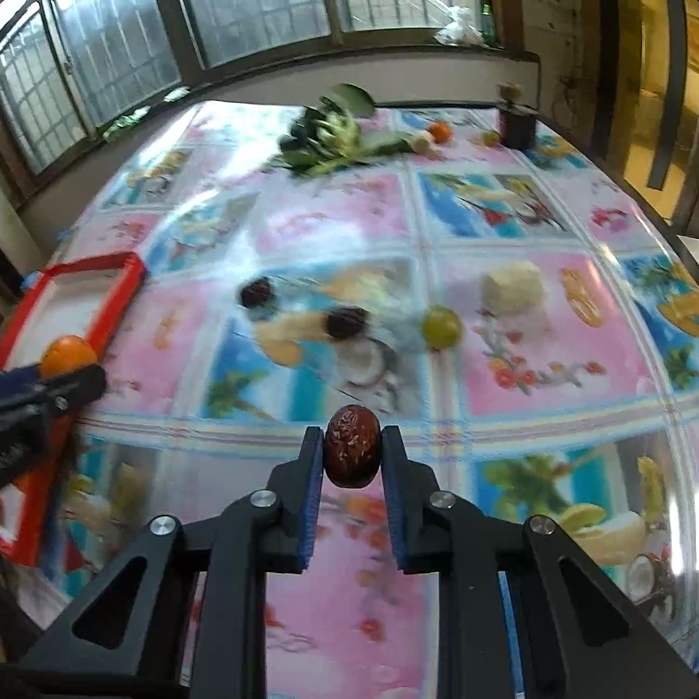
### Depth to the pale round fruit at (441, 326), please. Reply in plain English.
Depth: 6.7 in.

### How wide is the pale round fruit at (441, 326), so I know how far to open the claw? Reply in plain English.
I'd say 0.9 in.

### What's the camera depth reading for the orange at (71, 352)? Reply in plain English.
Estimated at 4.9 in.

